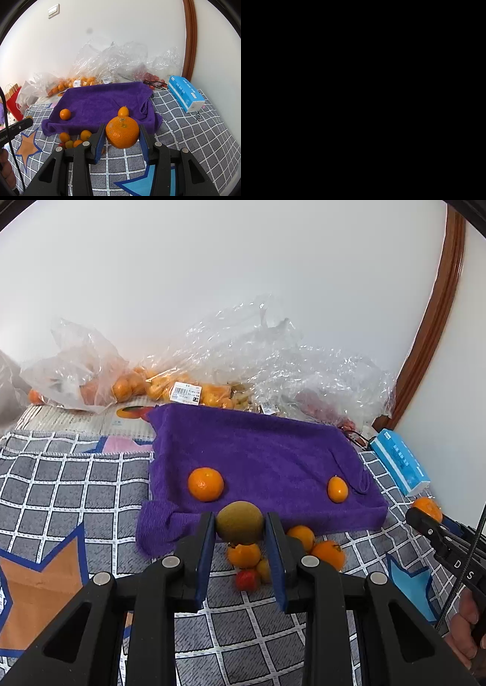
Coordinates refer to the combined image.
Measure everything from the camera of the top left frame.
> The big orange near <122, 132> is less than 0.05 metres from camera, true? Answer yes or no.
no
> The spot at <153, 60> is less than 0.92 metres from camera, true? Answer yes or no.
yes
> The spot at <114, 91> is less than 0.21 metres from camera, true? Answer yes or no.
no
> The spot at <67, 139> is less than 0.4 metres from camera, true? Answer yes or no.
yes
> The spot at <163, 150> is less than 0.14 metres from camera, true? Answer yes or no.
yes
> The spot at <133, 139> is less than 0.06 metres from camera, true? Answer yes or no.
no
